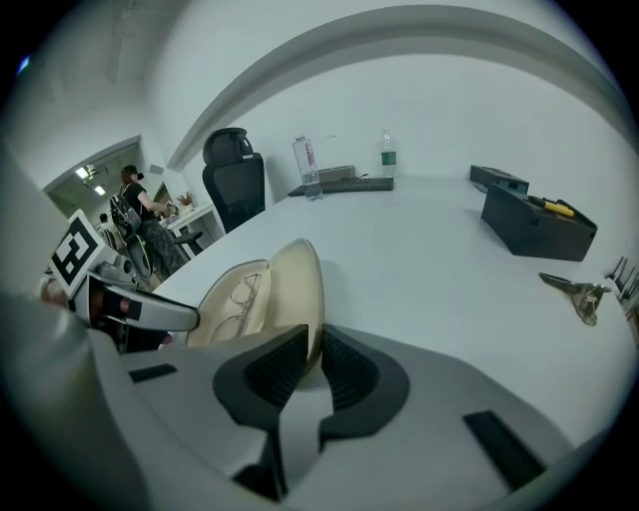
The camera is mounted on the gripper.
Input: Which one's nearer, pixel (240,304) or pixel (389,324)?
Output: Pixel (389,324).
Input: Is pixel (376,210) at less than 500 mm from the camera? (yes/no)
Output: Yes.
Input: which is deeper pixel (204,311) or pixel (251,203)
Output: Pixel (251,203).
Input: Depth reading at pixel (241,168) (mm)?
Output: Around 667 mm.
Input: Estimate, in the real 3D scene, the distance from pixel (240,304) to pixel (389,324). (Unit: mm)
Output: Around 169 mm.
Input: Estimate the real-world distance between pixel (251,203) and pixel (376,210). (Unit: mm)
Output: Around 745 mm.
